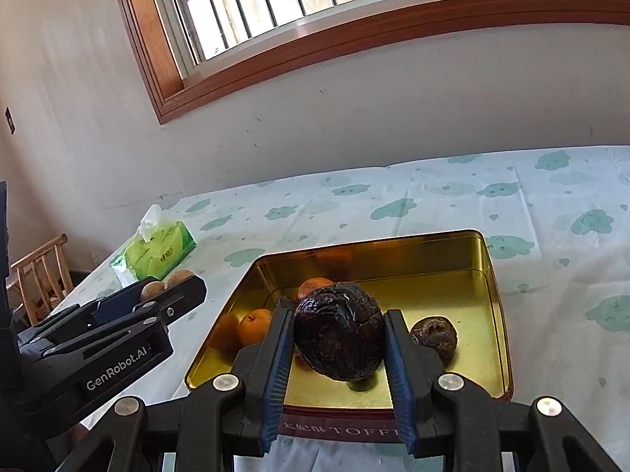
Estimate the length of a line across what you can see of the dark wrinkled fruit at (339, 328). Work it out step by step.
Actual size ≈ 3.5 cm
Opposite edges: (339, 282), (339, 380)
Size in the image = 380 − 282 = 98 px
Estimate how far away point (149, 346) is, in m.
0.125
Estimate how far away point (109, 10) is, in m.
0.741
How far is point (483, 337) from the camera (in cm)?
24.7
